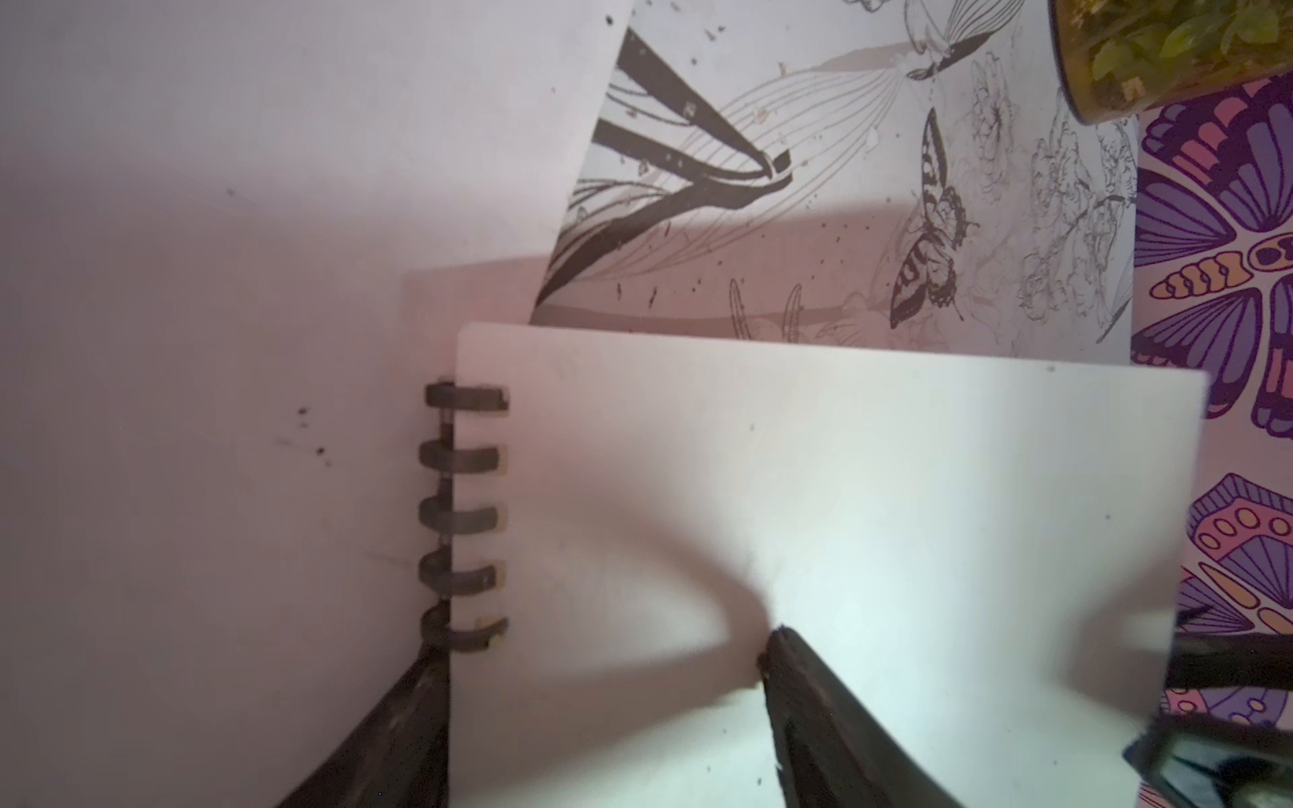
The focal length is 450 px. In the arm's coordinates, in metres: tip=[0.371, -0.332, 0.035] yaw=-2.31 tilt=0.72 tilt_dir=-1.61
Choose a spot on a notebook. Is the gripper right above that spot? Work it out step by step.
Notebook: at (936, 509)
Where the gripper would land: (625, 652)
Error right in the image ≈ 0.065 m
Error up in the image ≈ 0.025 m
Image right, in the arm's axes = (cos(yaw), sin(yaw)) = (cos(-2.31), sin(-2.31)) = (-0.674, -0.739)
Image up, in the arm's axes = (-sin(yaw), cos(yaw)) = (0.739, -0.674)
Move = error right · image right + error up · image up = 0.065 · (-0.674, -0.739) + 0.025 · (0.739, -0.674) = (-0.025, -0.065) m
New position = tip + move = (0.371, -0.332) + (-0.025, -0.065) = (0.346, -0.397) m
Length of the move = √((-0.025)² + (-0.065)²) = 0.070 m
Lined up (within 0.02 m)? 0.070 ≥ 0.02, so no
